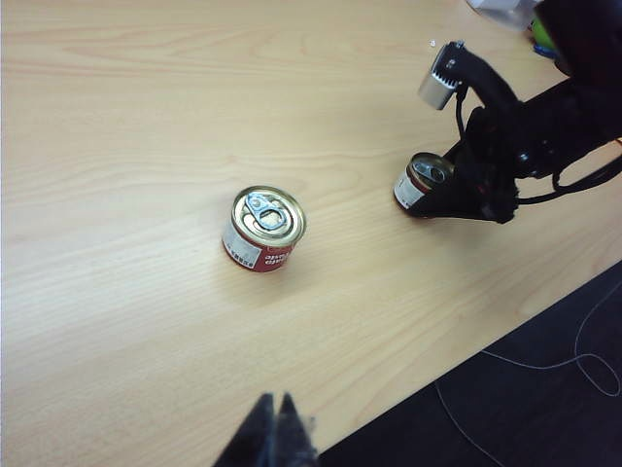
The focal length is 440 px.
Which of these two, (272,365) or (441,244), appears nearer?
(272,365)

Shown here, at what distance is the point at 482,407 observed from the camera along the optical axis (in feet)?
3.806

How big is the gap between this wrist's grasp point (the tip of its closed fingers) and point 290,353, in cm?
21.2

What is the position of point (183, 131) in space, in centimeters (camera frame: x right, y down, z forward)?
(-12.1, -9.1, 39.2)

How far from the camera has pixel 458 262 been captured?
425 mm

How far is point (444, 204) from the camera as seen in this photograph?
396 millimetres

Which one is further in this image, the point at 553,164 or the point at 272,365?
the point at 553,164

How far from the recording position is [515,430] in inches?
45.42

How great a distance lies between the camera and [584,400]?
130.5 centimetres

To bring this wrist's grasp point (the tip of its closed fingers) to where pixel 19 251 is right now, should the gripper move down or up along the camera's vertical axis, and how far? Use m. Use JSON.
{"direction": "up", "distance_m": 0.027}

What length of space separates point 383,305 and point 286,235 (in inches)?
4.13

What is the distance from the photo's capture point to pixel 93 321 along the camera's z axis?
0.267 meters

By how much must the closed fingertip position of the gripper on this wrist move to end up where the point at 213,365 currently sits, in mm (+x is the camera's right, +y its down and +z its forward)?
(-57, 44, 183)

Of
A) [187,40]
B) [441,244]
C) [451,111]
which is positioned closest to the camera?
[441,244]

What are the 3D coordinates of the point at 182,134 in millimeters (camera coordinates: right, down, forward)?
(-120, -88, 389)

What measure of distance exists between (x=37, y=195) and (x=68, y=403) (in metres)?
0.146

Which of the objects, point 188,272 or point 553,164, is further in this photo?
point 553,164

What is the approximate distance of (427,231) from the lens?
43.7cm

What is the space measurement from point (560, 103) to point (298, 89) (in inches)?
10.83

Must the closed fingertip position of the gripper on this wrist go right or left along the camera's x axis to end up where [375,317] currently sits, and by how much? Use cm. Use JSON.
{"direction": "right", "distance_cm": 5.4}

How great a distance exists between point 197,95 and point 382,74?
0.277 metres

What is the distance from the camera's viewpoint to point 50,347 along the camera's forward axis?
0.250m

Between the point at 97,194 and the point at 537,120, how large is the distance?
330mm

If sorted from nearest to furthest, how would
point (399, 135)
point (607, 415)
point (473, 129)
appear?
point (473, 129) < point (399, 135) < point (607, 415)

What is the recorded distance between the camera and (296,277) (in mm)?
342

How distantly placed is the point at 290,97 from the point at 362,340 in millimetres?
284

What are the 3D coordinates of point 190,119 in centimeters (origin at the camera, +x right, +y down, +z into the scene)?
(-11.8, -10.6, 40.5)
